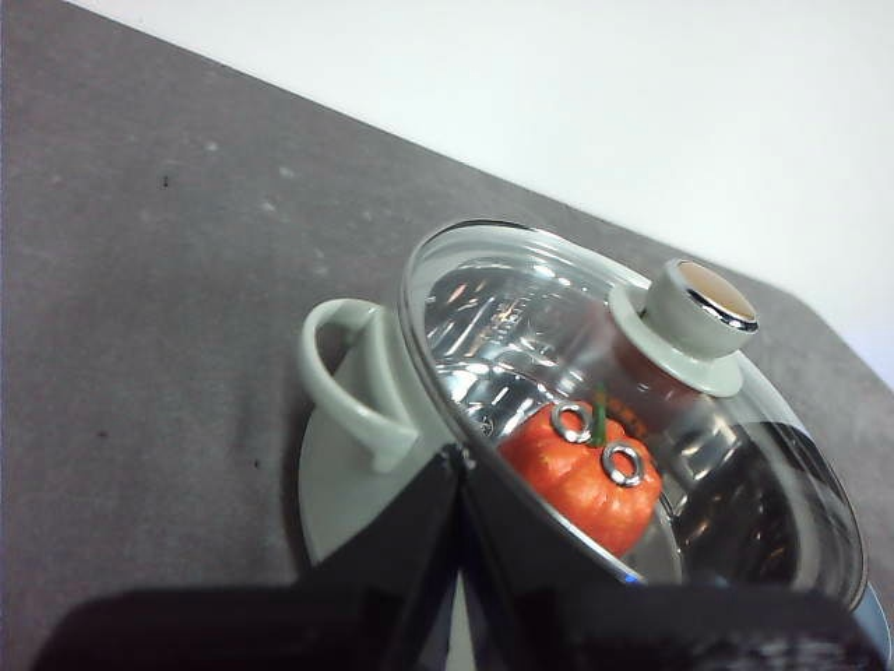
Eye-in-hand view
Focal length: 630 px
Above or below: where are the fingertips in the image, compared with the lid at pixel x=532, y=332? The fingertips appear below the lid at pixel x=532, y=332 in the image.
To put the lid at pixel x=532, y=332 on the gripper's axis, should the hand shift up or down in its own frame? In the end effector's frame, pointing straight at the lid at pixel x=532, y=332 requires the gripper to move down.
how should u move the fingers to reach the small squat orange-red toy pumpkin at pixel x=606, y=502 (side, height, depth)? 2.6 inches right, 3.8 inches down and 4.9 inches forward, gripper frame.
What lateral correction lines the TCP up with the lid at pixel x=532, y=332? My estimate is 1.8 inches right.
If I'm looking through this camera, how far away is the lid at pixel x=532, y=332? Around 15.1 inches.
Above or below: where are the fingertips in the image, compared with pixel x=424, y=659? The fingertips appear above pixel x=424, y=659 in the image.
